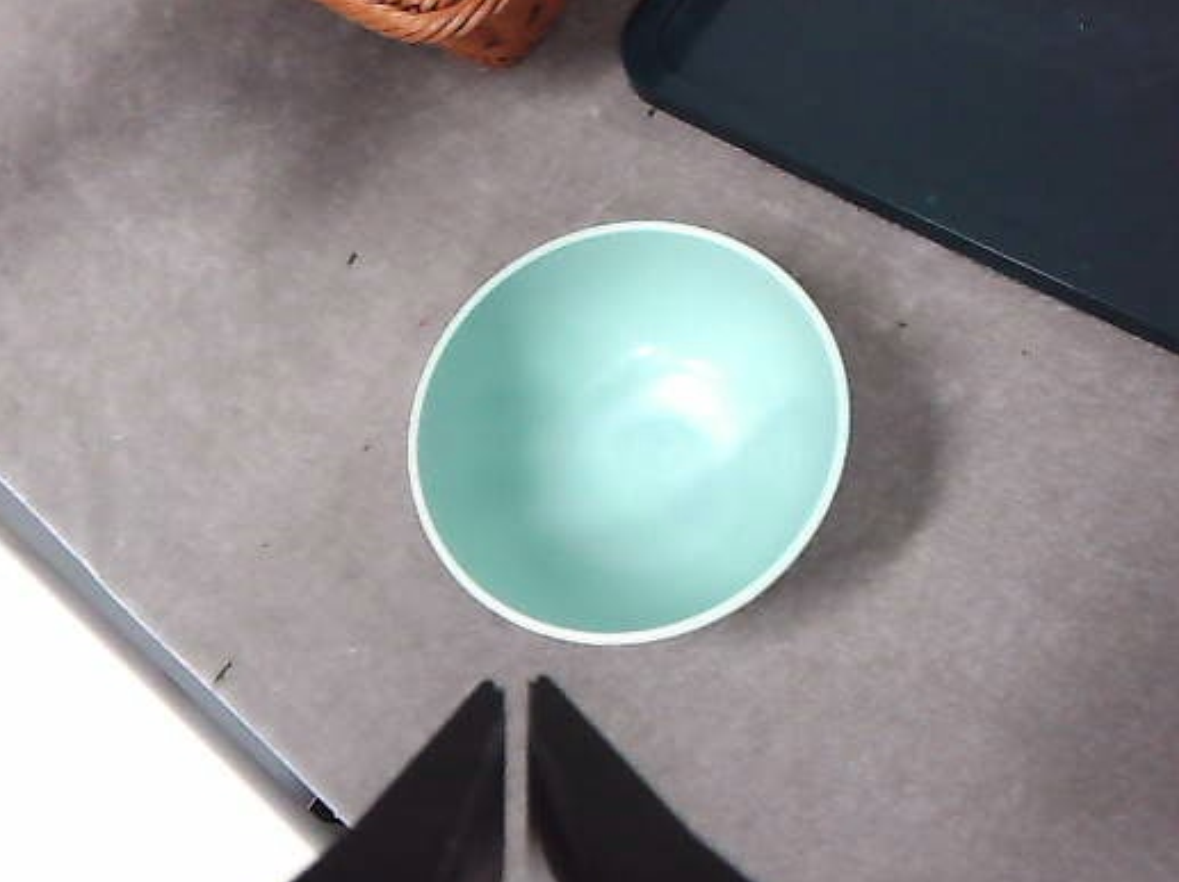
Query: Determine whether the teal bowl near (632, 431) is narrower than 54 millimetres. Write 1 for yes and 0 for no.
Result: 0
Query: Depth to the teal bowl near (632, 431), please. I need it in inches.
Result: approximately 13.1 inches
